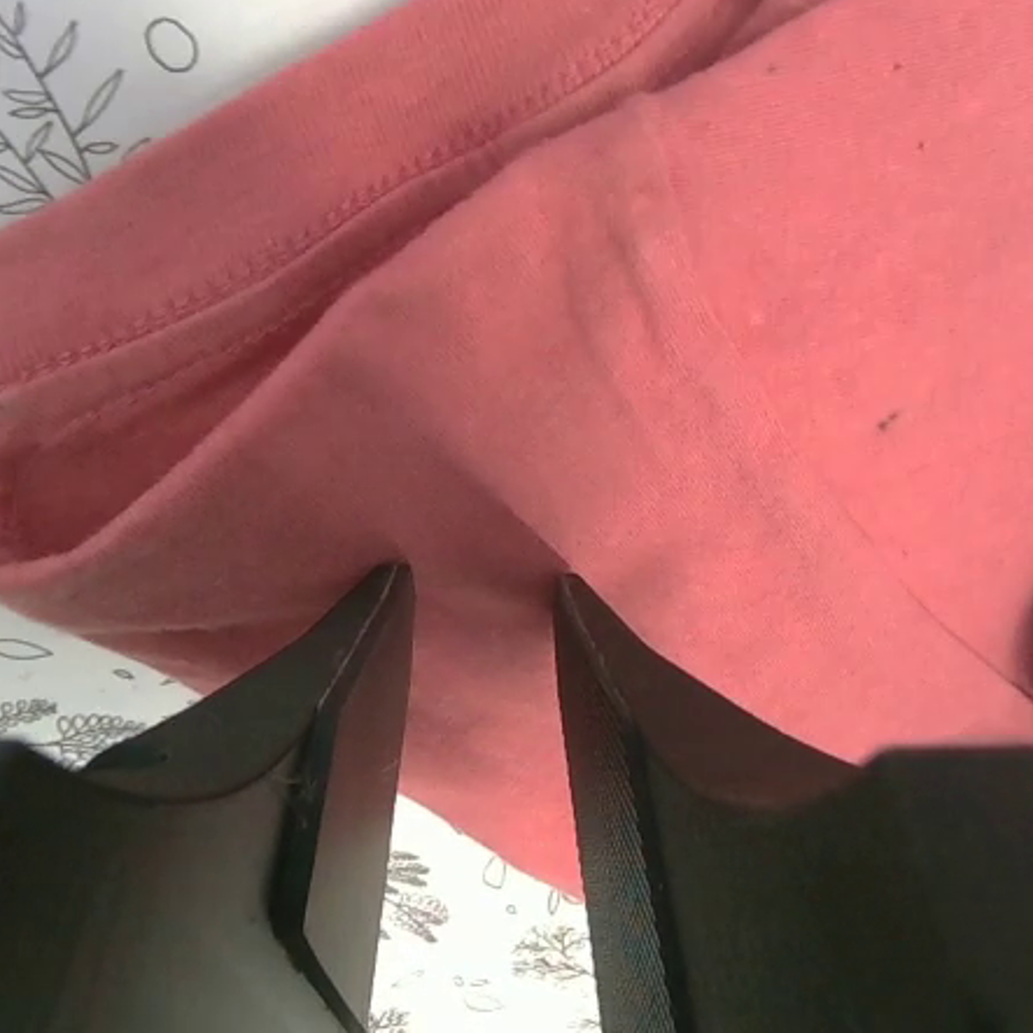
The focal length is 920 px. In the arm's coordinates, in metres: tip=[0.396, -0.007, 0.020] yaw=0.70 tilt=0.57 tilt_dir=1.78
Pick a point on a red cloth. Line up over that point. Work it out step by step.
Red cloth: at (712, 264)
Where the gripper would land: (474, 592)
Offset right in the image ≈ 0.034 m
Offset up in the image ≈ 0.053 m
Image right, in the arm's axes = (cos(yaw), sin(yaw)) = (cos(0.70), sin(0.70)) = (0.765, 0.644)
Image up, in the arm's axes = (-sin(yaw), cos(yaw)) = (-0.644, 0.765)
Move = offset right × image right + offset up × image up = 0.034 × (0.765, 0.644) + 0.053 × (-0.644, 0.765) = (-0.008, 0.062) m
Goal = tip + move = (0.396, -0.007) + (-0.008, 0.062) = (0.388, 0.055) m
Length of the move = √((-0.008)² + 0.062²) = 0.063 m
Already lined up (within 0.02 m)? 0.063 ≥ 0.02, so no
